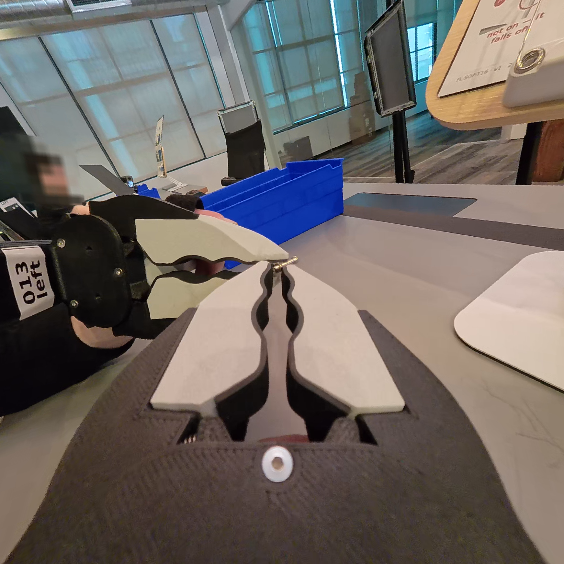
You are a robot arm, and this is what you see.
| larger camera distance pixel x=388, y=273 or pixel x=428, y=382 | pixel x=388, y=273 |
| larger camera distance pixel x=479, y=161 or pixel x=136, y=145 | pixel x=136, y=145 |
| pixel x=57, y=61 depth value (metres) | 3.52 |
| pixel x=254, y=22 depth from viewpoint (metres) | 4.40 |
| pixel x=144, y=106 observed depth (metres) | 4.20 |
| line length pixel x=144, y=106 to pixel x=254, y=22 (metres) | 2.34 |
